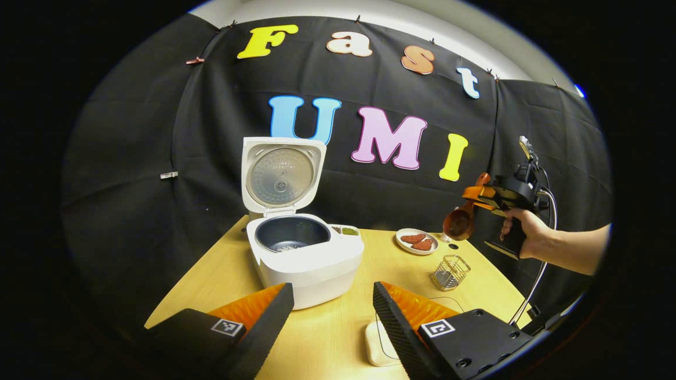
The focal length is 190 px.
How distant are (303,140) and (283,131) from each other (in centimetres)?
35.7

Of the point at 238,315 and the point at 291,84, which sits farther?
the point at 291,84

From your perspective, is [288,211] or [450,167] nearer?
[288,211]

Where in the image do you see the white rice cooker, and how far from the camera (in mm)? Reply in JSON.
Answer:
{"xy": [301, 263], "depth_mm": 311}

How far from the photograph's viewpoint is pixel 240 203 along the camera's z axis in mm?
846

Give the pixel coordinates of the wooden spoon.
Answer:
[459,221]

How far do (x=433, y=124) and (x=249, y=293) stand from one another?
111.2 cm

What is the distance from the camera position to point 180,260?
2.180 ft

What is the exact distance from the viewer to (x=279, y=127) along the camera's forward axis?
77.8 centimetres

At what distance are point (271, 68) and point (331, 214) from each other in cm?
90.3

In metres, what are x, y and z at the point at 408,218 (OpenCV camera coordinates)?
(0.388, 0.174, 0.954)

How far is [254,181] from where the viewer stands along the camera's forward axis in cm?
47.3

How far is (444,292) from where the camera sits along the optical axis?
43.3 cm

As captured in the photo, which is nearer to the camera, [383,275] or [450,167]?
[383,275]

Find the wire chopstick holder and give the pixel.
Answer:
(449,272)

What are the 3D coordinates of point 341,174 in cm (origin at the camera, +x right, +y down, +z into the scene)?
(1.5, -8.2, 86.3)

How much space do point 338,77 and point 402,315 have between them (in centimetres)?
95.4

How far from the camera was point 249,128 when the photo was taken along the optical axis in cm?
76.0

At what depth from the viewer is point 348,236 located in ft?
2.44

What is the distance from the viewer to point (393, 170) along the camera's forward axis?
34.62 inches
